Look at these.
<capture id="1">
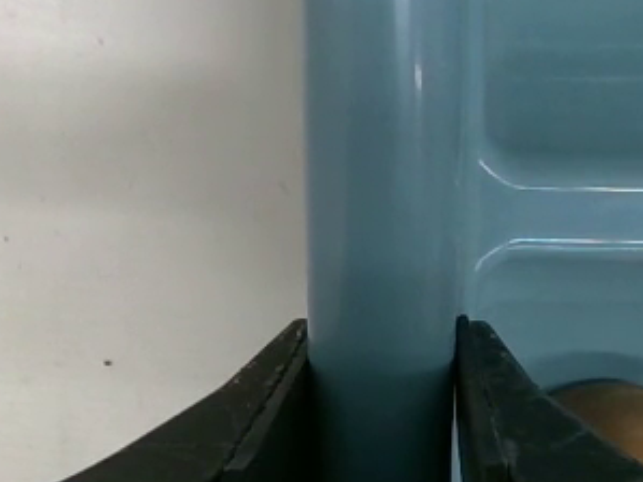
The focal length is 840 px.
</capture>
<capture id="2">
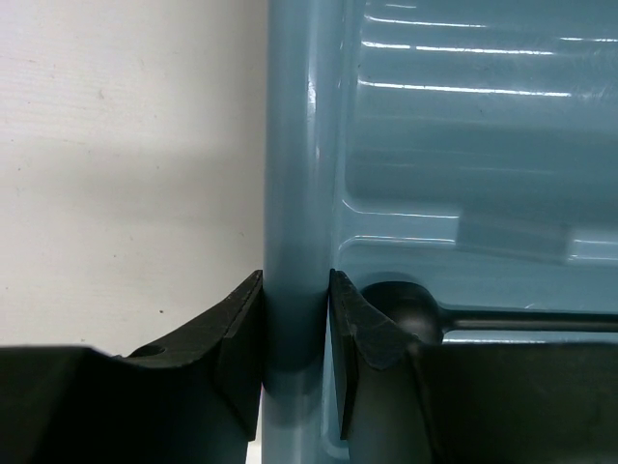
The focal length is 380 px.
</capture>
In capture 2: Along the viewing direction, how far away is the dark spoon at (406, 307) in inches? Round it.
I'd say 8 inches.

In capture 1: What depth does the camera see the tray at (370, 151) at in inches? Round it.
It's roughly 5 inches from the lens.

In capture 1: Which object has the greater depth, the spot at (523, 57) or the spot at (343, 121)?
the spot at (523, 57)

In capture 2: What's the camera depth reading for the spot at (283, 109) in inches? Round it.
It's roughly 4 inches from the lens.

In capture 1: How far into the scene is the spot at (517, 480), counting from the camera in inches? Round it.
3 inches.

